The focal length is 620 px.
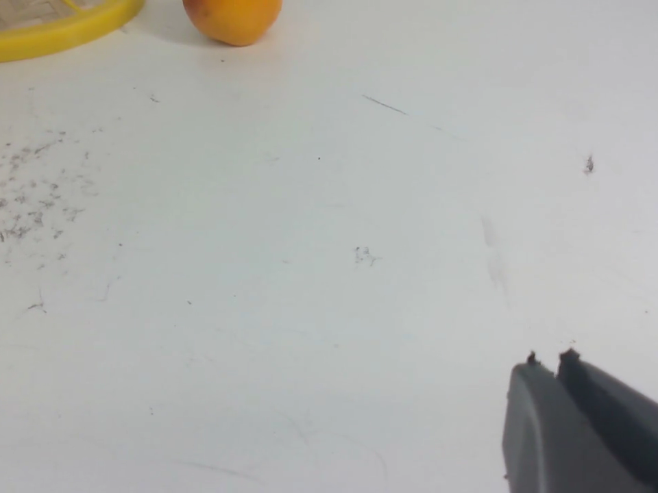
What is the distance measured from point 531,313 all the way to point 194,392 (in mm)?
153

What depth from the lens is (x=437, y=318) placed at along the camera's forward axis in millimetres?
283

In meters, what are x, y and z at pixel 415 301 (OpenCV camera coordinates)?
(0.040, 0.026, 0.291)

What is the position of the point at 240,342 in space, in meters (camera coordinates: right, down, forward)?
(-0.040, 0.043, 0.275)

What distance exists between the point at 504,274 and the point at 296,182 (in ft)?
0.426

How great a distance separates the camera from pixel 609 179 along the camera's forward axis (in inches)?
13.95

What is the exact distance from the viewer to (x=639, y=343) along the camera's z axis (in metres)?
0.270

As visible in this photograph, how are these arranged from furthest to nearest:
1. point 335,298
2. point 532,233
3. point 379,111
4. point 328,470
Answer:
point 379,111
point 532,233
point 335,298
point 328,470

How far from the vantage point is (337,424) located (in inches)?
9.60

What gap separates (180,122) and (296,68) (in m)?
0.102

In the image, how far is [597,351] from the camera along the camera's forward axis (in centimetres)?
26.7

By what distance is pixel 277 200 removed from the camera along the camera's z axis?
0.349m

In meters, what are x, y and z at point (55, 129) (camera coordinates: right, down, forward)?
(-0.183, -0.078, 0.413)

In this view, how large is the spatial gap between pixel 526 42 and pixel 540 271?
248mm

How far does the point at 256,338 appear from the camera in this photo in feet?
0.907

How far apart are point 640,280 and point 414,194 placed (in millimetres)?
120

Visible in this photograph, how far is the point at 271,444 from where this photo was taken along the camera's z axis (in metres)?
0.238

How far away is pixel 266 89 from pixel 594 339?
278mm

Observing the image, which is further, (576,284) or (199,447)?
(576,284)

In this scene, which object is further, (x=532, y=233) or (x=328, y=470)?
(x=532, y=233)

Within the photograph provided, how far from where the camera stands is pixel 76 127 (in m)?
0.415

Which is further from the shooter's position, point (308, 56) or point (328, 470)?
point (308, 56)

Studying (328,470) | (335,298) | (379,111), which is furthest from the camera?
(379,111)
